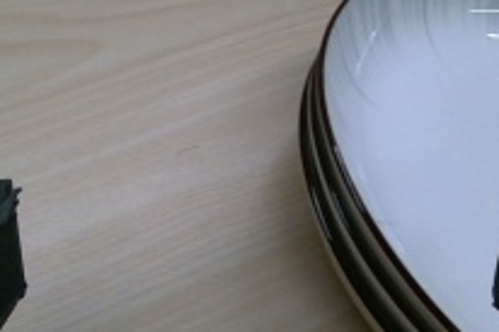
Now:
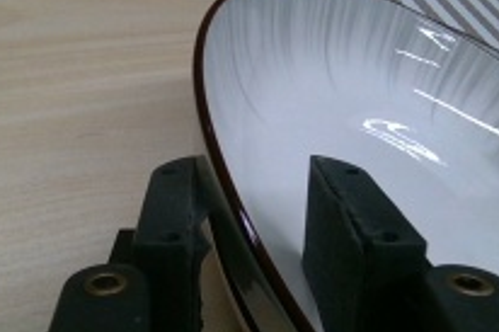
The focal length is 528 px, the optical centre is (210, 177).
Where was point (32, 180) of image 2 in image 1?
[147, 202]
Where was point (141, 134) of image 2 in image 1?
[231, 140]
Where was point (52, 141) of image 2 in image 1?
[155, 162]
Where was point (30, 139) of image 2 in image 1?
[136, 164]
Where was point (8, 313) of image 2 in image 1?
[156, 326]
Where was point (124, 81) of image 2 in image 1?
[205, 90]
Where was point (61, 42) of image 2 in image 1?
[141, 63]
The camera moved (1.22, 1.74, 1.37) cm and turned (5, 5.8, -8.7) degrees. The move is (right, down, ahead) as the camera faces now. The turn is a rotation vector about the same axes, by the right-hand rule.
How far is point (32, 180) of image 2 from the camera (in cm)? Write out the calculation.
Same point in image 1: (147, 202)
Lens distortion: small
Without the rotation = (147, 202) rotated by (-5, -5.8, 8.7) degrees = (85, 235)
Shift in y = 235 - 180 = 55 px
Pixels from centre = 235 - 177 = 58 px
Depth = (focal length × move down - pixels from centre × move ahead) / shift = (528 × 1.74 - 58 × 1.37) / 55 = (918.72 - 79.46) / 55 = 839.26 / 55 = 15.3 cm
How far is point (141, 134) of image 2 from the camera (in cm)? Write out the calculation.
Same point in image 1: (231, 140)
Lens distortion: small
Without the rotation = (231, 140) rotated by (-5, -5.8, 8.7) degrees = (180, 186)
Shift in y = 186 - 134 = 52 px
Pixels from centre = 186 - 177 = 9 px
Depth = (focal length × move down - pixels from centre × move ahead) / shift = (528 × 1.74 - 9 × 1.37) / 52 = (918.72 - 12.33) / 52 = 906.39 / 52 = 17.4 cm
